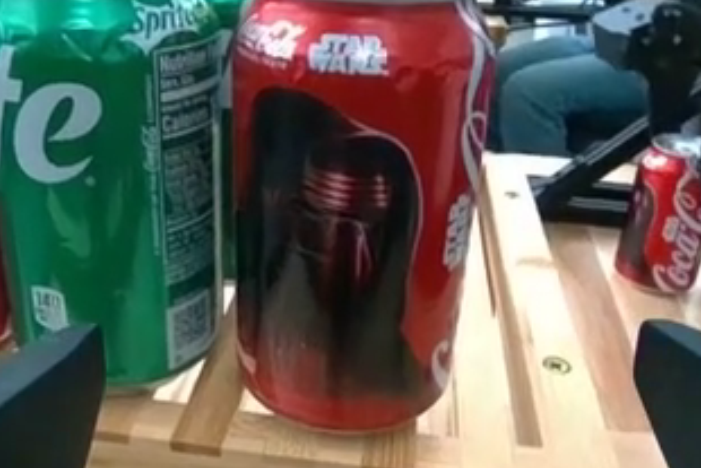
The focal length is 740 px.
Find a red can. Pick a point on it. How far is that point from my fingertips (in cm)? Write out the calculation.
Where the fingertips would meet: at (378, 359), depth ≈ 11.0 cm
Red can: at (351, 188), depth ≈ 16.3 cm
Forward = object depth − fingertip depth = 16.3 − 11.0 = 5.3 cm
Right of the fingertips ≈ -0.1 cm
Down from the fingertips ≈ -2.8 cm
Distance = √(forward² + right² + down²) = √(5.3² + (-0.1)² + (-2.8)²) = 6.0 cm
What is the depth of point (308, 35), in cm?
15.4
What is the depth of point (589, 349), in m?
0.542
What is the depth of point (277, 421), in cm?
21.3
